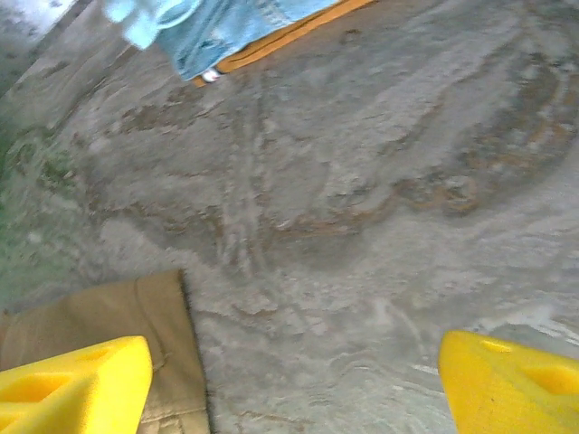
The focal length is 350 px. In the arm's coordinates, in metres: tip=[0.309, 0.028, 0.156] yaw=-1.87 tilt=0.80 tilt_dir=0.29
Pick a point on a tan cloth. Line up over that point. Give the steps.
Tan cloth: pixel (147, 306)
Where the gripper would land: (410, 313)
Offset right in the image ≈ -0.219 m
Offset up in the image ≈ 0.004 m
Image right, in the arm's axes = (cos(yaw), sin(yaw)) = (cos(-1.87), sin(-1.87)) = (-0.295, -0.956)
Image up, in the arm's axes = (-sin(yaw), cos(yaw)) = (0.956, -0.295)
Move = offset right · image right + offset up · image up = -0.219 · (-0.295, -0.956) + 0.004 · (0.956, -0.295) = (0.068, 0.208) m
Target = tip + move = (0.309, 0.028) + (0.068, 0.208) = (0.377, 0.236) m
Distance to move = √(0.068² + 0.208²) = 0.219 m
Lined up before the move (within 0.02 m)? 0.219 ≥ 0.02, so no
